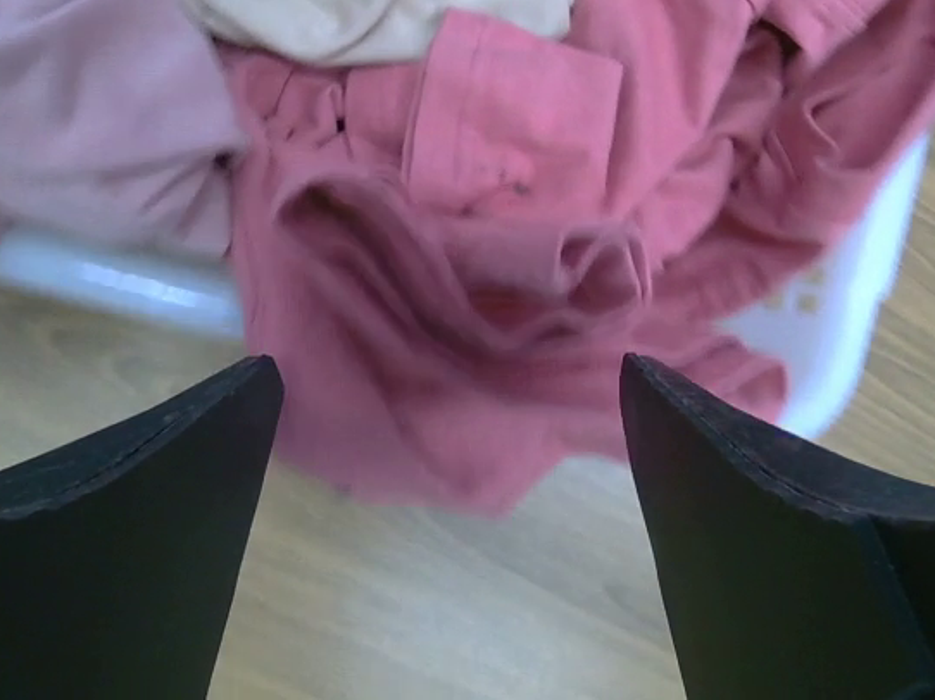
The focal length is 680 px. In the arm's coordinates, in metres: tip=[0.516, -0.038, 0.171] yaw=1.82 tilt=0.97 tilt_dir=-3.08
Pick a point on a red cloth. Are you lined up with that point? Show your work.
Red cloth: pixel (756, 2)
Going straight down, the gripper lands at: (422, 363)
Error right in the image ≈ 0.103 m
Error up in the image ≈ 0.110 m
Image right, in the arm's axes = (cos(yaw), sin(yaw)) = (cos(1.82), sin(1.82)) = (-0.247, 0.969)
Image up, in the arm's axes = (-sin(yaw), cos(yaw)) = (-0.969, -0.247)
Move = error right * image right + error up * image up = 0.103 * (-0.247, 0.969) + 0.110 * (-0.969, -0.247) = (-0.132, 0.073) m
Goal = tip + move = (0.516, -0.038) + (-0.132, 0.073) = (0.384, 0.035) m
Distance to move = sqrt((-0.132)^2 + 0.073^2) = 0.151 m
Lined up (within 0.02 m)? 0.151 >= 0.02, so no
